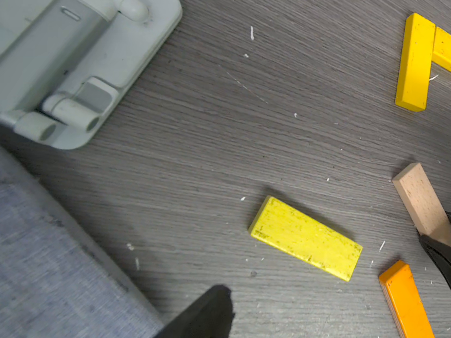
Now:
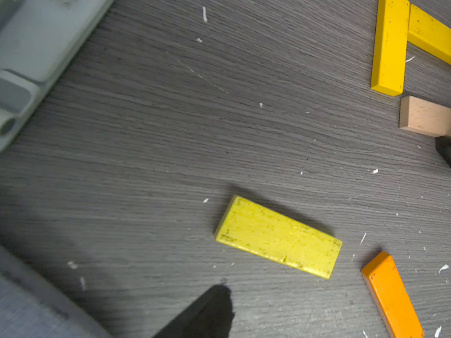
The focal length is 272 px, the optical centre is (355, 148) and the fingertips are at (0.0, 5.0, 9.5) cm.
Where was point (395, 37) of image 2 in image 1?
[420, 57]
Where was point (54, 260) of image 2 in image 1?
[117, 241]
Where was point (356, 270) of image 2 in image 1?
[374, 276]
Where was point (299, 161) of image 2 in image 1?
[327, 168]
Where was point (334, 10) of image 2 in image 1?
[364, 31]
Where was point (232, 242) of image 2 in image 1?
[265, 238]
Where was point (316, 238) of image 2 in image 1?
[338, 241]
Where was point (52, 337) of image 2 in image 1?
[116, 306]
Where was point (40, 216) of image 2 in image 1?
[109, 201]
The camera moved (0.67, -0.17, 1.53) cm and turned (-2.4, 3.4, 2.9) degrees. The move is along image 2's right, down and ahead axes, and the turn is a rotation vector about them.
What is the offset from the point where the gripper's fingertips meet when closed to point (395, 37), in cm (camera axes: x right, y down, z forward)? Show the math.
Same point in image 1: (420, 57)
Lens distortion: small
With the camera's turn undone = (420, 57) rotated by (2.4, -3.4, -2.9) degrees = (399, 43)
Parallax in y = 43 − 37 = 6 px, too small to triangulate
Estimated depth ≈ 25.4 cm
Right of the camera ≈ 3.7 cm
Down from the camera ≈ -9.7 cm
Offset = (right, down, depth) − fingertips = (3.7, -9.7, 25.4) − (0.0, 5.0, 9.5) = (3.7, -14.7, 15.9) cm
Is that point where the fingertips would close? no
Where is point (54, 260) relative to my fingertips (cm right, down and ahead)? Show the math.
Same point in image 1: (117, 241)
Lens distortion: small
With the camera's turn undone = (117, 241) rotated by (2.4, -3.4, -2.9) degrees = (96, 246)
Parallax in x = 96 − 54 = 42 px
Pixels from centre = 96 − 355 = -259 px
Depth = (focal length × move right − pixels from centre × move ahead) ÷ parallax = (272 × 0.67 − (-259) × 1.53) ÷ 42 = (182.24 − (-396.27)) ÷ 42 = 578.51 ÷ 42 = 13.8 cm
Right of the camera ≈ -15.3 cm
Down from the camera ≈ 5.4 cm
Offset = (right, down, depth) − fingertips = (-15.3, 5.4, 13.8) − (0.0, 5.0, 9.5) = (-15.3, 0.4, 4.3) cm
Is that point where the fingertips would close? no
